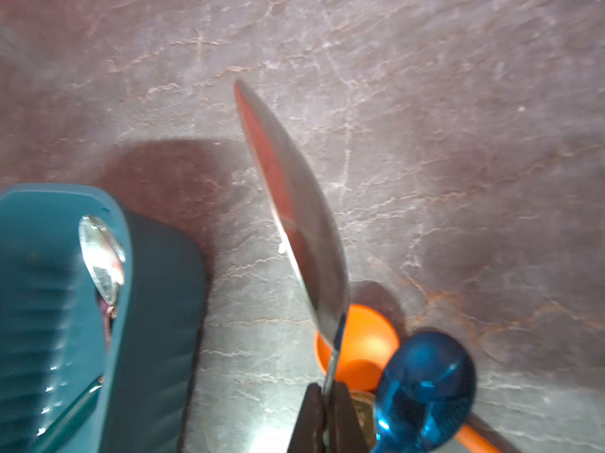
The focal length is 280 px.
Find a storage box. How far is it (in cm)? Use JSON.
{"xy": [157, 300], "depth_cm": 14.8}
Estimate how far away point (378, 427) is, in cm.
13.3
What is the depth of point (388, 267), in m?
0.156
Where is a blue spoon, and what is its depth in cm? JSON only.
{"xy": [428, 386], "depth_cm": 13.1}
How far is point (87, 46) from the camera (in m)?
0.306
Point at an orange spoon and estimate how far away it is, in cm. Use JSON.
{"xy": [363, 338], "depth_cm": 15.2}
